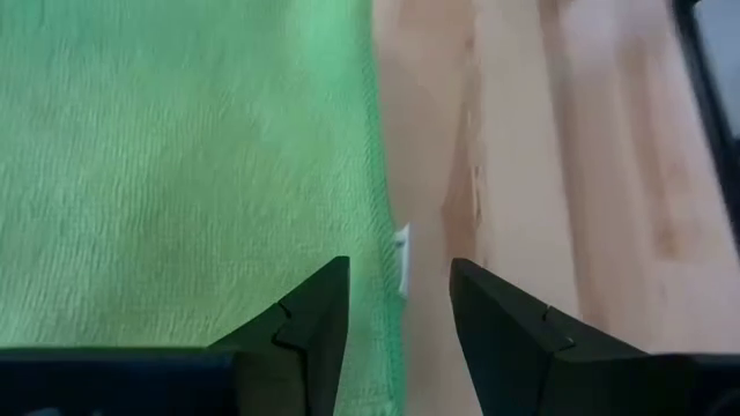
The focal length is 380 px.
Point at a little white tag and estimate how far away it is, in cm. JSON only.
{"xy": [404, 254], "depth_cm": 11.6}
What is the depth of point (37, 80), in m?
0.102
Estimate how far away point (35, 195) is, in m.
0.094
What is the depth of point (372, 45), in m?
0.133
